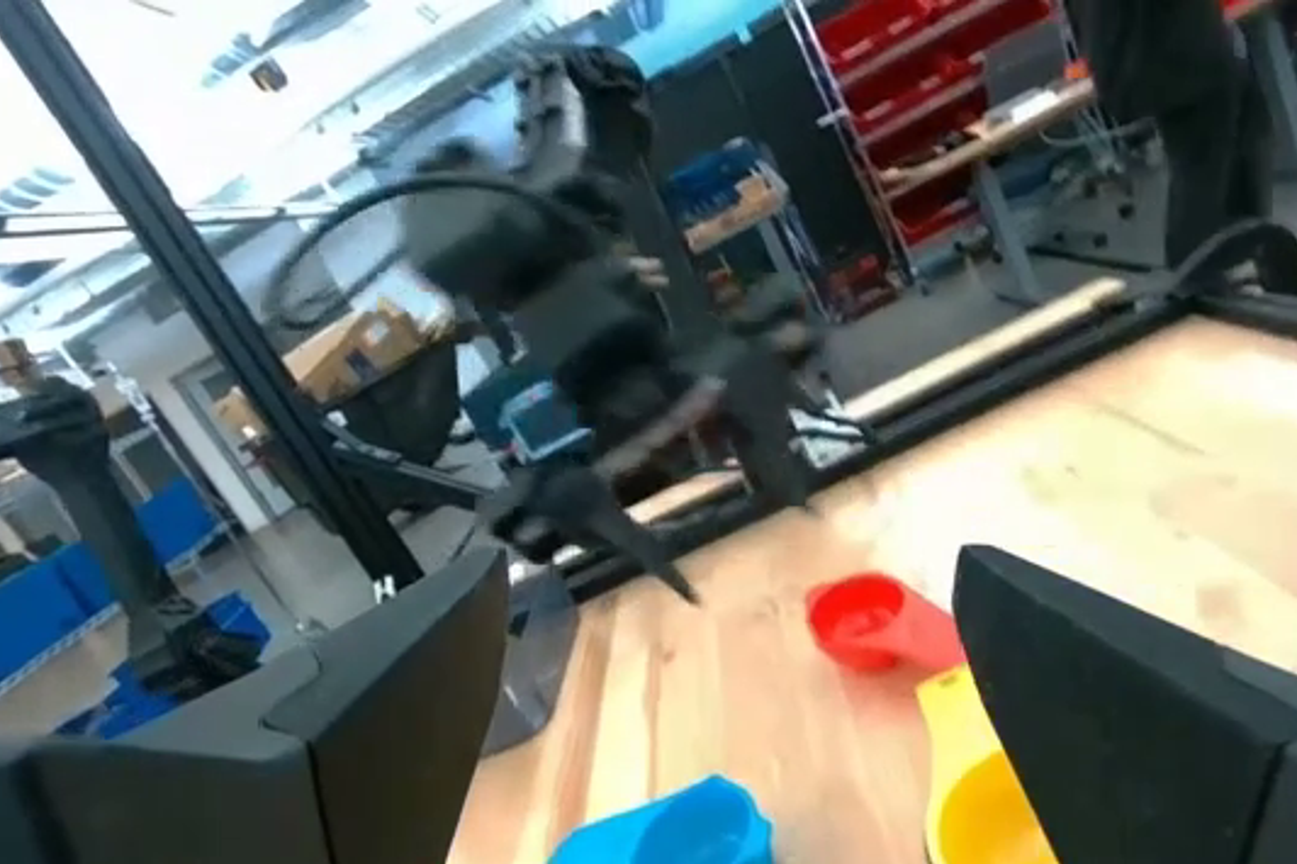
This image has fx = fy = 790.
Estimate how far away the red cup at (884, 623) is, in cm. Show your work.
Physical size ≈ 5.5 cm
Opposite edges: (883, 574), (886, 669)
Apparent size = sqrt((886 - 883)^2 + (669 - 574)^2) = 95 px
Distance = focal length * physical size / apparent size = 790 * 5.5 / 95 = 45.7 cm
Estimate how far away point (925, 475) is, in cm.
61.4
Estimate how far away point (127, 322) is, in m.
4.477
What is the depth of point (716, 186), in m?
2.928
